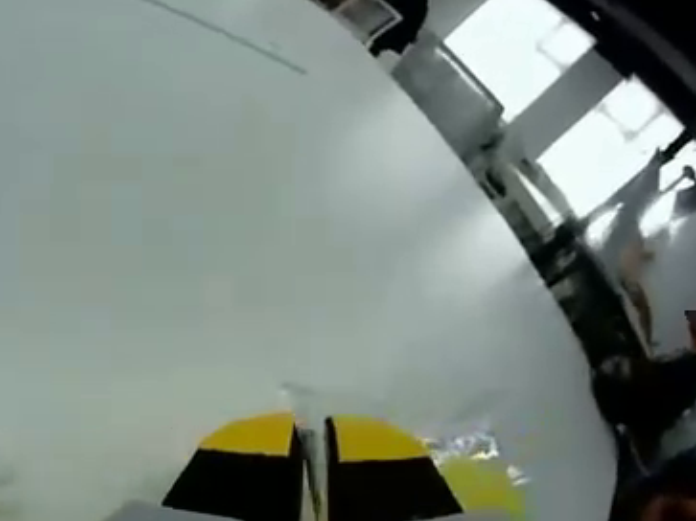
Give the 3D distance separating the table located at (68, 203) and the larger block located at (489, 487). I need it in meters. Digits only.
0.185
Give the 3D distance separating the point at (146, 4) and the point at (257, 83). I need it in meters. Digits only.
0.123
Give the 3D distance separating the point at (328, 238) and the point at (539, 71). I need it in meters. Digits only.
5.110
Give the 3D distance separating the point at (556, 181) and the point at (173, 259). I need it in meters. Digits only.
4.688
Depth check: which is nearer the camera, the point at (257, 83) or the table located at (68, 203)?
table located at (68, 203)
